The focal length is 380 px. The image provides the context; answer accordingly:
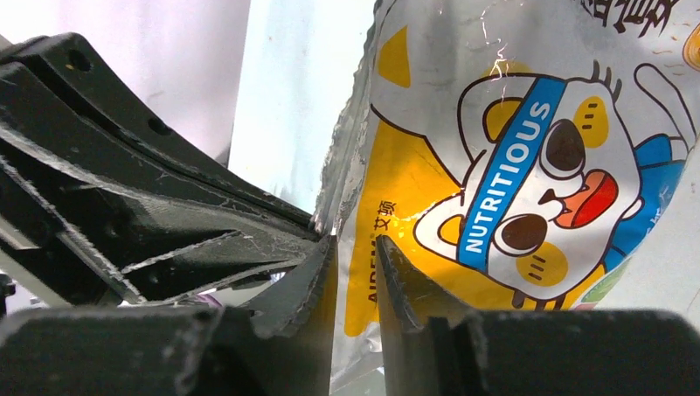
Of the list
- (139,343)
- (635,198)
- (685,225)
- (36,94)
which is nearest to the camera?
(139,343)

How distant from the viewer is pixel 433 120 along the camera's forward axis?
157 millimetres

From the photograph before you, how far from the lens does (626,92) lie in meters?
0.170

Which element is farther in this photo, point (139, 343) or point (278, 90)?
point (278, 90)

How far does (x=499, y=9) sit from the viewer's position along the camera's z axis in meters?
0.143

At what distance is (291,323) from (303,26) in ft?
1.835

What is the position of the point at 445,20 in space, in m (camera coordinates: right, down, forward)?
(0.037, -0.068, 0.144)

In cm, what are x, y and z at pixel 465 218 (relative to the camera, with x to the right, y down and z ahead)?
(5.3, 0.9, 17.2)

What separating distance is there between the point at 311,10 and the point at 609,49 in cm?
45.7

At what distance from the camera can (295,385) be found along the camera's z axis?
6.7cm

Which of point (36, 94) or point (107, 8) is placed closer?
point (36, 94)

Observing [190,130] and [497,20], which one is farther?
[190,130]

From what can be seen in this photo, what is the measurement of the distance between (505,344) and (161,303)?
160 mm

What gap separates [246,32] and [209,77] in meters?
0.112

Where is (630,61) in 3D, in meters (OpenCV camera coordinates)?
(0.131, -0.064, 0.171)

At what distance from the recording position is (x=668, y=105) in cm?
17.0

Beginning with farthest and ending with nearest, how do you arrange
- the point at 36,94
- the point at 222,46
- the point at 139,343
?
the point at 222,46
the point at 36,94
the point at 139,343

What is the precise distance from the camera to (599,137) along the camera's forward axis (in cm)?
16.3

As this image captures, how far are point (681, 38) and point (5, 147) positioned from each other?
10.72 inches

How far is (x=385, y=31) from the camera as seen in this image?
0.467 feet

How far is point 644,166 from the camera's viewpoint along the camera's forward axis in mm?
166

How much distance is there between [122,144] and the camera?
0.433 ft

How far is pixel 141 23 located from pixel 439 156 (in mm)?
635
